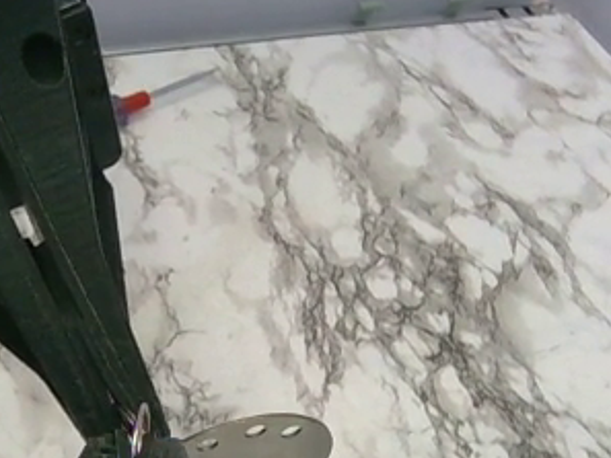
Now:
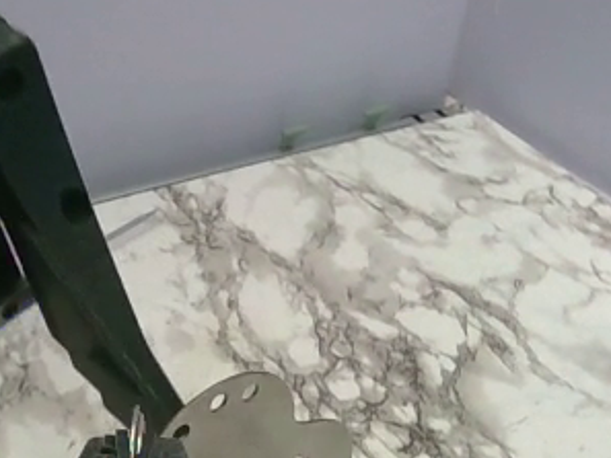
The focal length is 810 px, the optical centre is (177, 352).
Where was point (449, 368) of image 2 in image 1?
[490, 284]
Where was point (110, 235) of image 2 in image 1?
[160, 90]
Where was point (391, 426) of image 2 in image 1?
[423, 332]
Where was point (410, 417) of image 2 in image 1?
[443, 327]
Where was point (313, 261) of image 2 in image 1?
[370, 150]
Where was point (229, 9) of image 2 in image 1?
out of view
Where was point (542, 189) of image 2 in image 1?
out of view
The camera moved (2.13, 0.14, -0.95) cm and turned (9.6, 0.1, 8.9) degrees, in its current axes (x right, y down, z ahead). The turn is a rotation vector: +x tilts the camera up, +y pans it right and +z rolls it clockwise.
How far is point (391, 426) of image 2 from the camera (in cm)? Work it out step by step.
In image 1: (423, 332)
Lens distortion: small
Corrected for the turn = (423, 332) rotated by (-9.6, -0.1, -8.9) degrees = (427, 430)
Shift in x = 427 − 391 = 36 px
Pixels from centre = 427 − 177 = 250 px
Depth = (focal length × move right − pixels from centre × move ahead) ÷ shift = (810 × 2.13 − 250 × (-0.95)) ÷ 36 = (1725.3 − (-237.5)) ÷ 36 = 1962.8 ÷ 36 = 54.5 cm
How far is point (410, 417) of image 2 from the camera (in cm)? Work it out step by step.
In image 1: (443, 327)
Lens distortion: small
Corrected for the turn = (443, 327) rotated by (-9.6, -0.1, -8.9) degrees = (446, 422)
Shift in x = 446 − 410 = 36 px
Pixels from centre = 446 − 177 = 269 px
Depth = (focal length × move right − pixels from centre × move ahead) ÷ shift = (810 × 2.13 − 269 × (-0.95)) ÷ 36 = (1725.3 − (-255.55)) ÷ 36 = 1980.85 ÷ 36 = 55.0 cm
